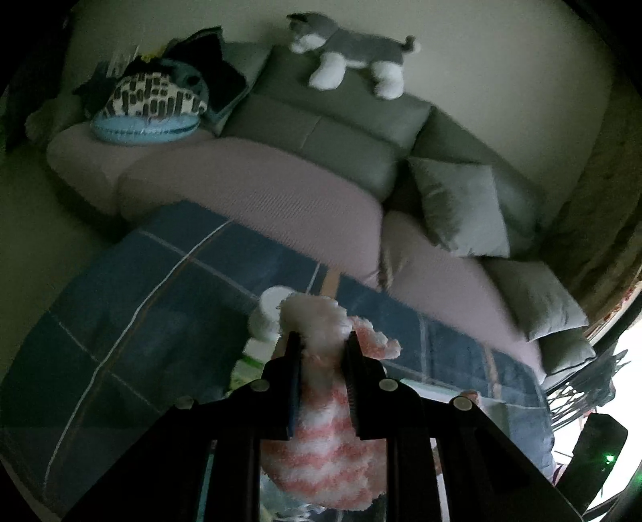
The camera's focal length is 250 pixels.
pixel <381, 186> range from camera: 35.4 in
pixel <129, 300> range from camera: 10.0 in
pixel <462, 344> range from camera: 18.0 in
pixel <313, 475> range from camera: 3.7 in
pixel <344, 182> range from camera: 33.2 in
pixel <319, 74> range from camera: 28.3 in
